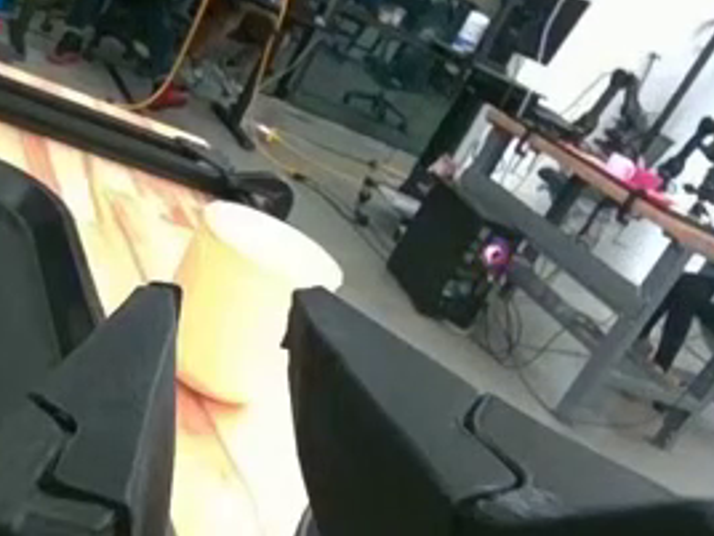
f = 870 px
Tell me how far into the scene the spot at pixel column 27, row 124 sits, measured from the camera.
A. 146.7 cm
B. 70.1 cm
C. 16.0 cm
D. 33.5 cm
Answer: B
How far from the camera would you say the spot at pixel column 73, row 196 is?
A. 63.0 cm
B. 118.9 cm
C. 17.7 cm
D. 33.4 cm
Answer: A
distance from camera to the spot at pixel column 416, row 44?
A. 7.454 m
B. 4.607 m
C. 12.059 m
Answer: B
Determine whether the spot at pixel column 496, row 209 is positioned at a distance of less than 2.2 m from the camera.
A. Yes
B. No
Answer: B
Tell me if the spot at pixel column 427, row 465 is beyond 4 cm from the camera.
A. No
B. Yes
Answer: B
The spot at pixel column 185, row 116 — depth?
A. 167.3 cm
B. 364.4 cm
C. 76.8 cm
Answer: B
